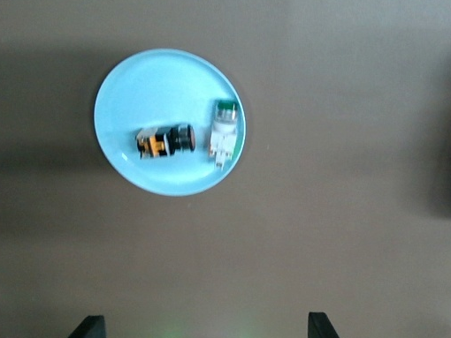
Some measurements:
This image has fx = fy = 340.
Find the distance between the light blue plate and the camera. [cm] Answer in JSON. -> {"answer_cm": 40.9}
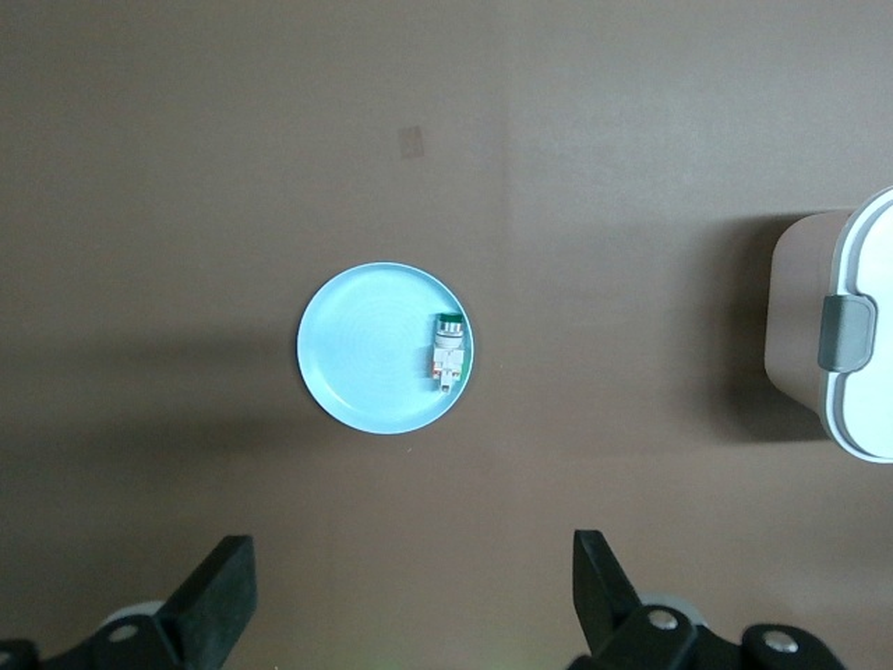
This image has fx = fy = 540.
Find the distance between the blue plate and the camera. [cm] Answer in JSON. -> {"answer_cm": 57.7}
